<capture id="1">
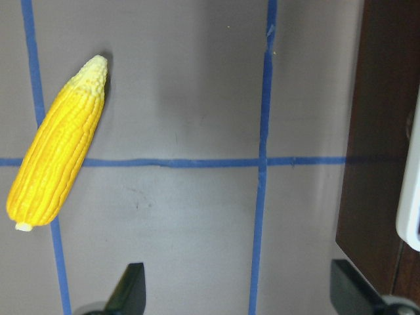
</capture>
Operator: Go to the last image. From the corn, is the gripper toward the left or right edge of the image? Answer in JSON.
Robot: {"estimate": "right"}
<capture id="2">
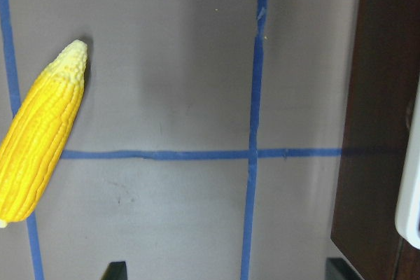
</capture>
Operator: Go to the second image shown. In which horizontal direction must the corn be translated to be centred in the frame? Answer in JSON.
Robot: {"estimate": "right"}
